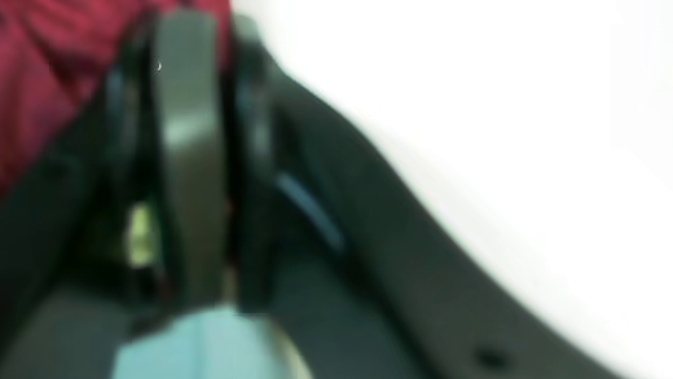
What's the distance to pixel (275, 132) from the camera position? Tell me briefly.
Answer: 90 millimetres.
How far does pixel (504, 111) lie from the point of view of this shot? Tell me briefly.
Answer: Estimated at 123 millimetres.
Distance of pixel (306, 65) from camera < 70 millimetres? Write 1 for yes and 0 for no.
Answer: 0
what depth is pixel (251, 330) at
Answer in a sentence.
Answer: It's about 115 millimetres away.
